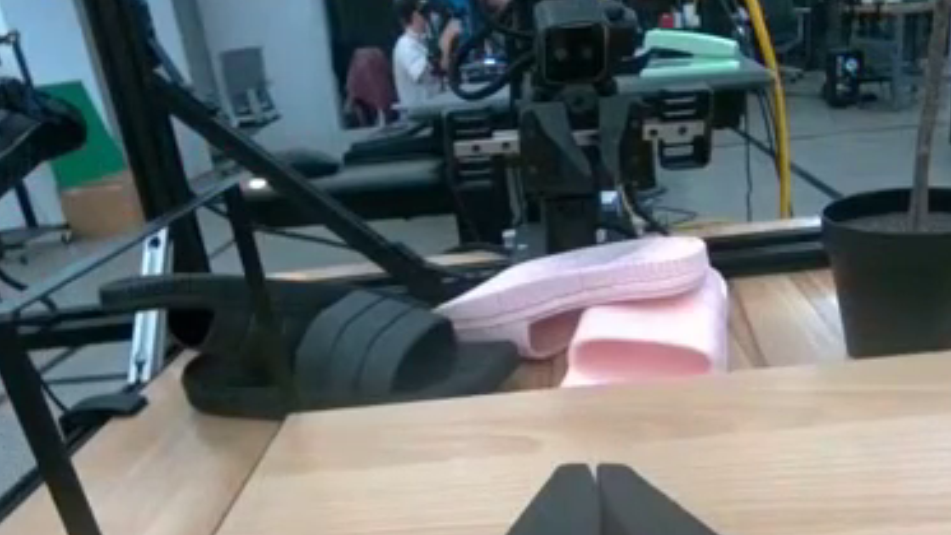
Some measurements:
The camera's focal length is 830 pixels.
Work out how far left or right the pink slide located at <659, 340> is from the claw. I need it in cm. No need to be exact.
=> Just about 7 cm to the right.
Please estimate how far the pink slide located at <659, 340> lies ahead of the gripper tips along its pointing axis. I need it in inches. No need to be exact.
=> Looks like 15 in.
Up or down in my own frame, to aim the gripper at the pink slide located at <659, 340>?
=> You'd move down.
